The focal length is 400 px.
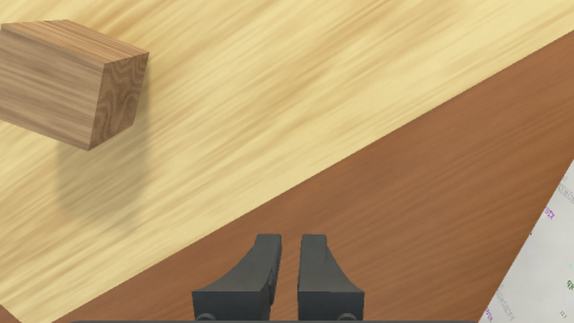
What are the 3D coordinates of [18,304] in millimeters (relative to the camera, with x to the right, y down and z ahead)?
(-156, 84, 251)

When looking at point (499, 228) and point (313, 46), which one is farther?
point (499, 228)

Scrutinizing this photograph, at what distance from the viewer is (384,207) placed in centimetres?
19.9

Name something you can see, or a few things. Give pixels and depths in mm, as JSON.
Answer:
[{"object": "block", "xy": [67, 81], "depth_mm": 155}]

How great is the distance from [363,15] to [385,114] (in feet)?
0.147

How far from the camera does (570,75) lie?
6.44 inches

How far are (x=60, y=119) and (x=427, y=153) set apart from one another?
0.156 metres

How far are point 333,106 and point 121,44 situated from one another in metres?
0.096

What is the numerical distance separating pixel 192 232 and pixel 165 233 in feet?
0.048

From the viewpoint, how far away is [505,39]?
162 millimetres

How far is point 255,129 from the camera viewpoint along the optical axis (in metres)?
0.191

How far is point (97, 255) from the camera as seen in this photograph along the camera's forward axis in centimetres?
23.1

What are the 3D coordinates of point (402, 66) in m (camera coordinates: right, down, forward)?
(0.051, -0.042, 0.172)

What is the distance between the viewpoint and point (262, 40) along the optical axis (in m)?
0.176

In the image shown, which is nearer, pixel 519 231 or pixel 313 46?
pixel 313 46

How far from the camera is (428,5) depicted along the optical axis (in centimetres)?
16.1

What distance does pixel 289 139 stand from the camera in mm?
191
